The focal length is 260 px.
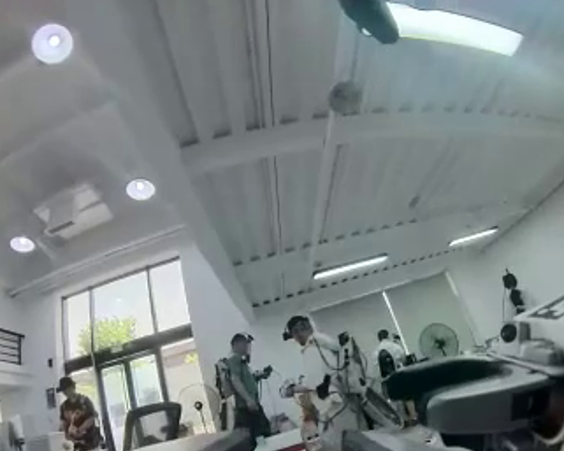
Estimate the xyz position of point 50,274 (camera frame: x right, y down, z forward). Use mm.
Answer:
(-5337, 772, 5039)

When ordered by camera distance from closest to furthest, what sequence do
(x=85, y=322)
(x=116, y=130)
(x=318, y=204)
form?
(x=318, y=204)
(x=116, y=130)
(x=85, y=322)

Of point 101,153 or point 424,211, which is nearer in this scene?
point 424,211

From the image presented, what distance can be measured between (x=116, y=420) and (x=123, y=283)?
3.04 meters

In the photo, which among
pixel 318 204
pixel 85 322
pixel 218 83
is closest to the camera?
pixel 218 83

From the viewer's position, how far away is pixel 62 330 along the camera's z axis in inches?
196.20

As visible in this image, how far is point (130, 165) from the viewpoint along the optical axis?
4.83 m

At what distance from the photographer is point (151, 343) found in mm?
4745

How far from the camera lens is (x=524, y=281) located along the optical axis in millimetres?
4131

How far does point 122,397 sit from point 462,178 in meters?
7.06

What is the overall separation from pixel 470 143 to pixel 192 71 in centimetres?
280.2

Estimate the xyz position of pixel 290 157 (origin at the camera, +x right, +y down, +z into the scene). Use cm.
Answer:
(7.2, -58.4, 232.8)

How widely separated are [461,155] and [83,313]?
7720mm

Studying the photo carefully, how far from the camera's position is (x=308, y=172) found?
2.56 meters

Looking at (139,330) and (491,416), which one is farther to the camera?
(139,330)

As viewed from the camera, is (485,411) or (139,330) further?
(139,330)

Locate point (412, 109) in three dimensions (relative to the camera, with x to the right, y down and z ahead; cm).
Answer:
(107.4, -104.0, 217.5)

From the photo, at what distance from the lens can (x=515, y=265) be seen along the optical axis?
172.43 inches

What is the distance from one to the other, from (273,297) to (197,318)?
157.9 centimetres

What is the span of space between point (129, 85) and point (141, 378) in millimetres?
5219

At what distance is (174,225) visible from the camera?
5556mm

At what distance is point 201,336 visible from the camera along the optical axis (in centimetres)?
471.0

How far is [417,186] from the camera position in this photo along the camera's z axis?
3.19 meters
